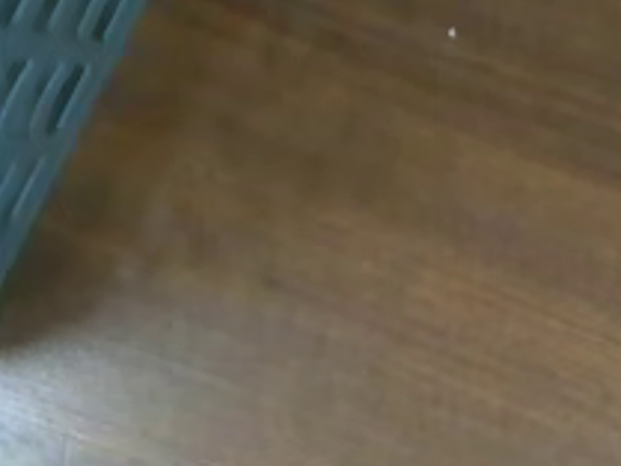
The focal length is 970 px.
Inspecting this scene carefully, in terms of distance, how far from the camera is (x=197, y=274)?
1.342ft

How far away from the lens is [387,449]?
1.295 ft

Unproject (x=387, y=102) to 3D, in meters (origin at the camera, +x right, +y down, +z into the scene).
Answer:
(0.031, -0.051, 0.383)

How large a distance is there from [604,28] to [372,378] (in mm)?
167

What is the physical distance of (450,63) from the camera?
376 mm

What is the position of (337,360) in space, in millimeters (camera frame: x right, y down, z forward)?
(12, 51, 397)

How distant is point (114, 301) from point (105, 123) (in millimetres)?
71

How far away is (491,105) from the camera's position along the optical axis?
373 mm

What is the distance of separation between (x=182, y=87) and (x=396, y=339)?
0.429 feet

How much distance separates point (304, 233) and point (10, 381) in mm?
135

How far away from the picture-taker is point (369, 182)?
1.272 ft

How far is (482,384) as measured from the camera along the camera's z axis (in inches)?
15.05

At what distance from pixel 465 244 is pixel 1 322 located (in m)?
0.190

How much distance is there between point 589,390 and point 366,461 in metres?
0.094

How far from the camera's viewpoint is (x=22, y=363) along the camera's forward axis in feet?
1.413

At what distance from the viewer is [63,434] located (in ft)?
1.407

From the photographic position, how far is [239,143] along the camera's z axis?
400 millimetres

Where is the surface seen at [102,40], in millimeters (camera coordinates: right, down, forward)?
(-72, -70, 375)
